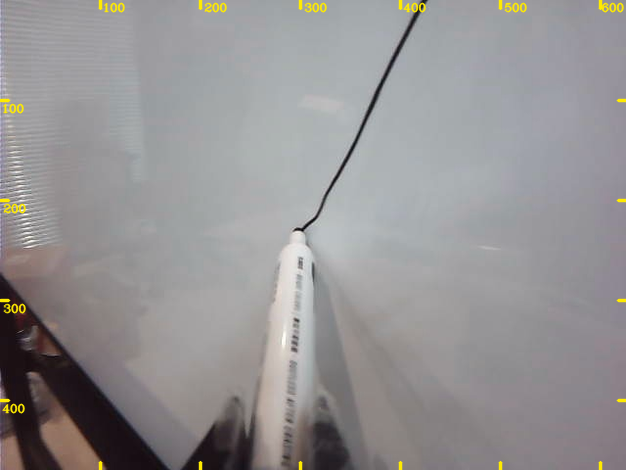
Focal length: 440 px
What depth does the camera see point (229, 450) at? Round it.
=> approx. 8 cm
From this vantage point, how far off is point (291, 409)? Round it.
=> approx. 10 cm
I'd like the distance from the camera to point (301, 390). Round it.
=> approx. 10 cm
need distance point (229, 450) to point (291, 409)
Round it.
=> approx. 2 cm
